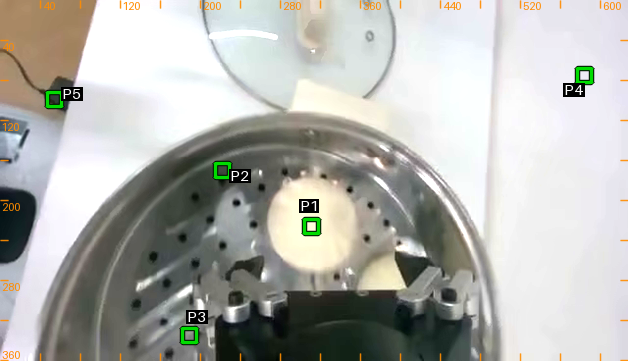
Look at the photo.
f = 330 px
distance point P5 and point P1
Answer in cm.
113.7 cm
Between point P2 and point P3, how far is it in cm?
13.1 cm
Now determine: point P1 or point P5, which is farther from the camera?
point P5
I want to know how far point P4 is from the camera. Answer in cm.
53.8 cm
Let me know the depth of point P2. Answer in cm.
27.1 cm
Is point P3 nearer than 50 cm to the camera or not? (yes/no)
yes
